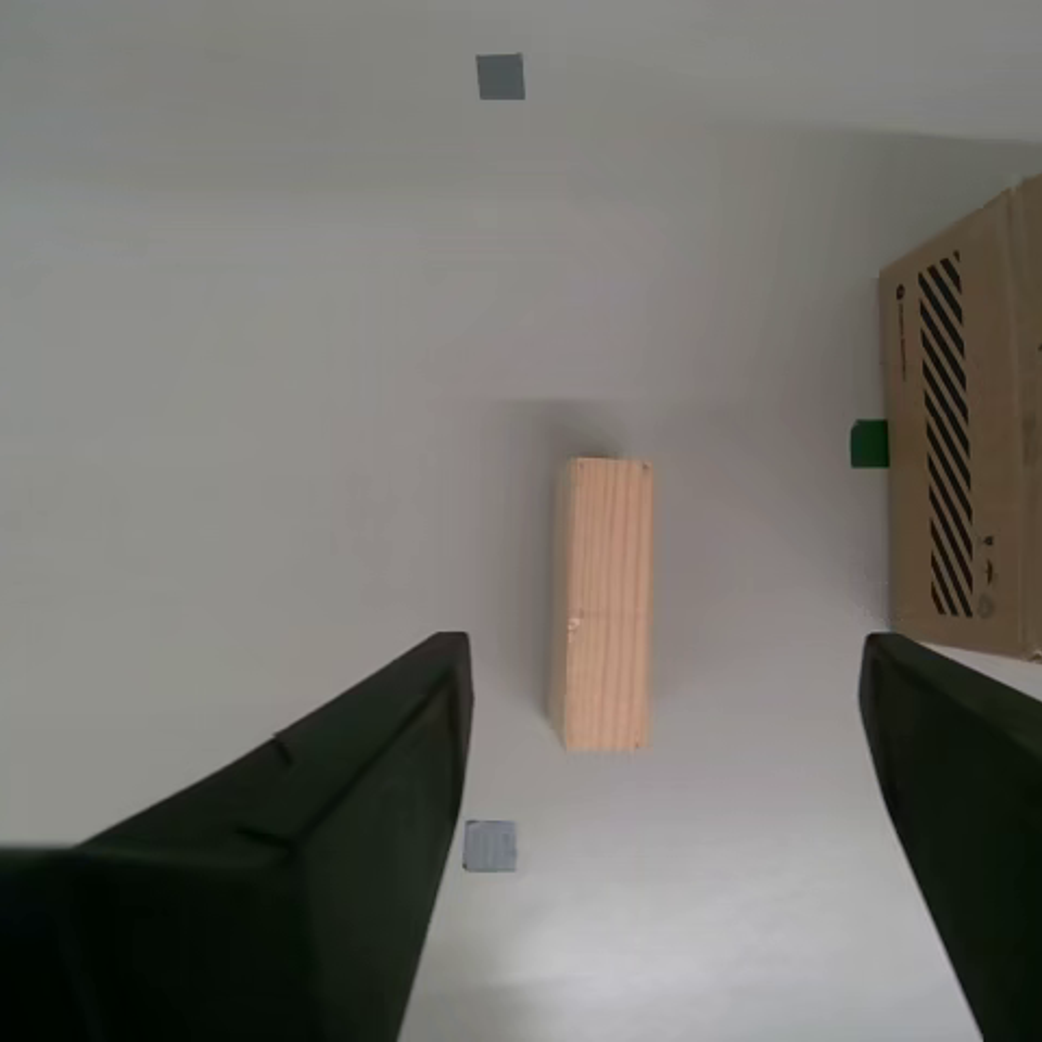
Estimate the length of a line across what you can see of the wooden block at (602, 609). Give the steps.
Real size ≈ 12.3 cm
Endpoints: (599, 750), (606, 459)
Size in pixels = √((606 − 599)² + (750 − 459)²) = 291 px
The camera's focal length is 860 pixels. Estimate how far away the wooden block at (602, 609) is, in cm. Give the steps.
Depth = focal length × real size ÷ size in pixels = 860 × 12.3 ÷ 291 = 36.4 cm
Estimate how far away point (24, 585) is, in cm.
38.8
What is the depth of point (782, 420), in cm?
44.2
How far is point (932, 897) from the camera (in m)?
0.090
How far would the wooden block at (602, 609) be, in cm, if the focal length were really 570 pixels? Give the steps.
Depth = focal length × real size ÷ size in pixels = 570 × 12.3 ÷ 291 = 24.1 cm
